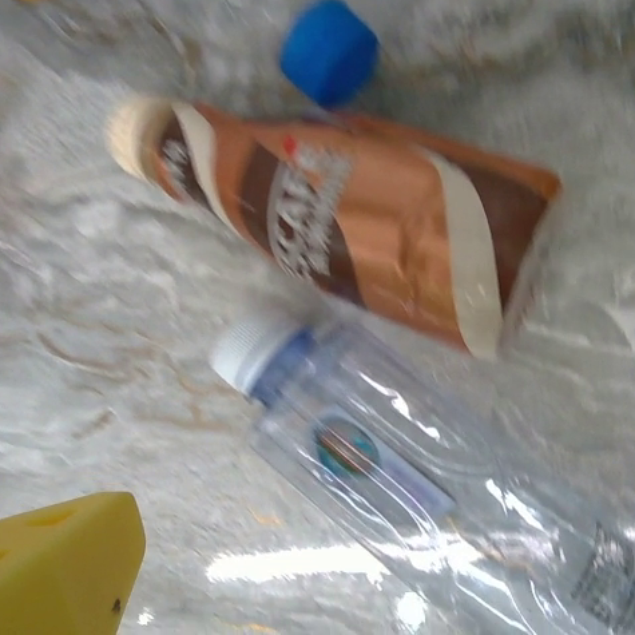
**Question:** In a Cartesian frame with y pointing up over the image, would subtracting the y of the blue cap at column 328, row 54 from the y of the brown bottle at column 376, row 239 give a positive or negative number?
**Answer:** negative

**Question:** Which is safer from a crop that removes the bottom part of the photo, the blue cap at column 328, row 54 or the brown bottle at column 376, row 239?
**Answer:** the blue cap

